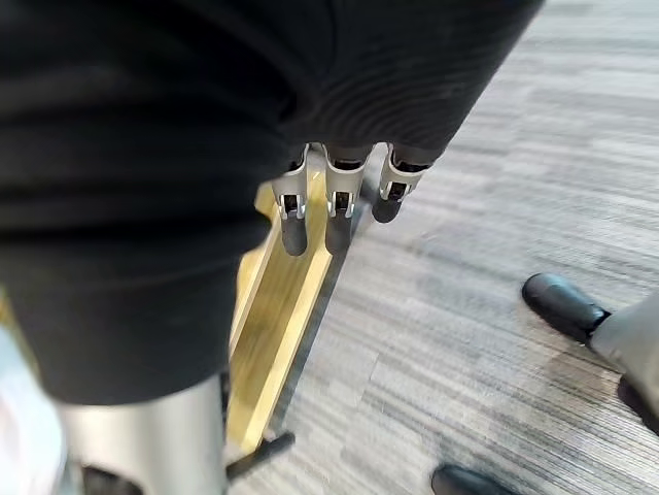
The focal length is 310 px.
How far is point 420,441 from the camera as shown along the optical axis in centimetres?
53.4

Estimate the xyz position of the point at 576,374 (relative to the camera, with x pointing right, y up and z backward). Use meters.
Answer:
(0.378, -0.171, -0.456)

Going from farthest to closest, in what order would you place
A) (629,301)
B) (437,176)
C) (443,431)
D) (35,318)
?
1. (437,176)
2. (443,431)
3. (629,301)
4. (35,318)

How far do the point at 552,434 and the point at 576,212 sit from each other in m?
0.338

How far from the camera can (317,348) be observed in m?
0.653

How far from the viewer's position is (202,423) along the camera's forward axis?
6.1cm

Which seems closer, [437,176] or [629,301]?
[629,301]

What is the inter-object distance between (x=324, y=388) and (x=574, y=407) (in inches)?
16.05

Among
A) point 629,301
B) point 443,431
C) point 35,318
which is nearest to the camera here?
point 35,318

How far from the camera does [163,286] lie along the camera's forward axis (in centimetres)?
4.9

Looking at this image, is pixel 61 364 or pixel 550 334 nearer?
pixel 61 364

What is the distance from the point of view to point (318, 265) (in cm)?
56.5

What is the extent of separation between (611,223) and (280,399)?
668mm

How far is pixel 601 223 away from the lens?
0.466 metres

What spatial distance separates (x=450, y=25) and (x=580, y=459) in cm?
62.0

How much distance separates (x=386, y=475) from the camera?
55.0 cm

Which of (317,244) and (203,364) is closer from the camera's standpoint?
(203,364)

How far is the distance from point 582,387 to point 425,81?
0.576m

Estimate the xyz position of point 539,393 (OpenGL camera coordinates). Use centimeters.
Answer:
(33.4, -20.4, -47.2)

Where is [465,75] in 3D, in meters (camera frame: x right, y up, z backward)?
(0.029, 0.037, -0.062)

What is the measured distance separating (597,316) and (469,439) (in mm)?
269

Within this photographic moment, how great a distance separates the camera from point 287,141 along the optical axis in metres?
0.063

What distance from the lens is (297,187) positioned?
0.130 meters
